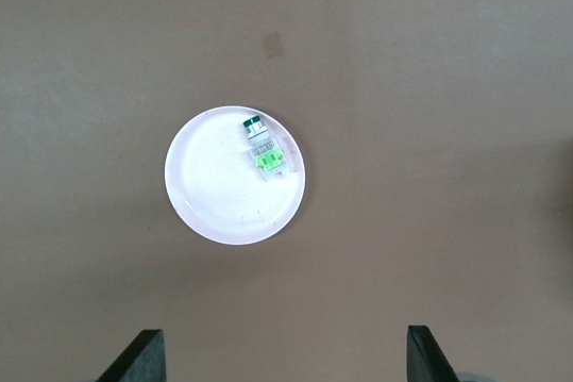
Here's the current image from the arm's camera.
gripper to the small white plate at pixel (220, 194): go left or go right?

Hmm, left.

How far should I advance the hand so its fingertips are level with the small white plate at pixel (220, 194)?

About 15.7 in along the axis.

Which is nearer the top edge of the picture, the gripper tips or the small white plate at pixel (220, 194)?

The small white plate at pixel (220, 194) is nearer the top of the picture than the gripper tips.

